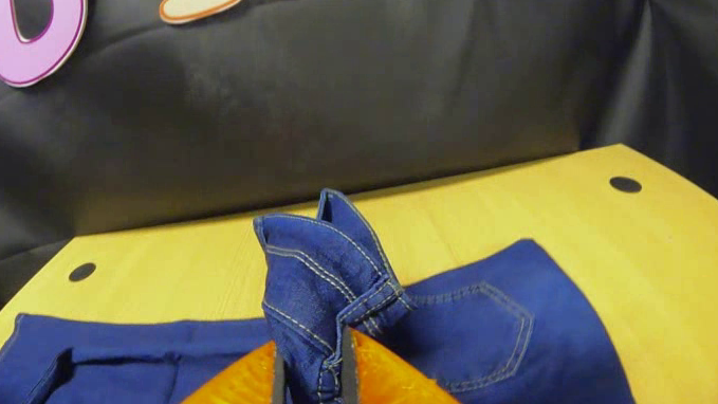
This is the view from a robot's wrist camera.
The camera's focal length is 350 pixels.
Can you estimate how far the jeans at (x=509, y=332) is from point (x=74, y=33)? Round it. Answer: About 0.62 metres.
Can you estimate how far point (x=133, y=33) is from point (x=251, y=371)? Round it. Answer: About 0.47 metres.
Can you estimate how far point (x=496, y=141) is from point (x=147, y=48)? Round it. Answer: About 0.54 metres.
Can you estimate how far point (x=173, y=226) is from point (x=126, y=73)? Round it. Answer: About 0.30 metres.
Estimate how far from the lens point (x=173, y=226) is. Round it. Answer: About 0.51 metres.
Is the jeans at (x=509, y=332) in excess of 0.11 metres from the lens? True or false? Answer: True.
